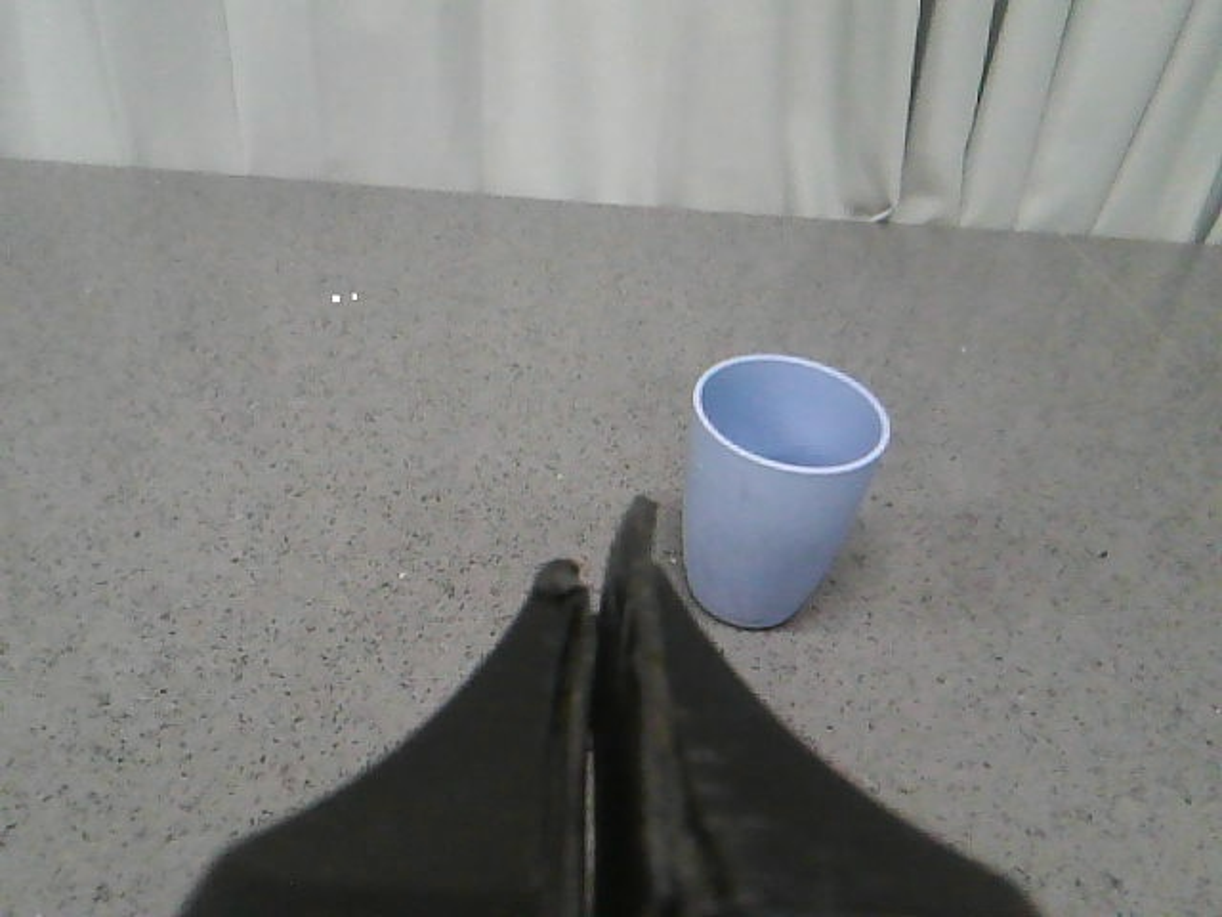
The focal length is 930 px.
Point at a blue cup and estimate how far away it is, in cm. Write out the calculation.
Location: (791, 434)
Opposite edges: (771, 626), (796, 358)
Size in the image = sqrt((796 - 771)^2 + (626 - 358)^2) = 269 px
Physical size: about 11.7 cm
Distance = focal length * physical size / size in the image = 930 * 11.7 / 269 = 40.4 cm
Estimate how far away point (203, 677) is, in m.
0.372
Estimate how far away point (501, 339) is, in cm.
59.0
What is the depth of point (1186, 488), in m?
0.531
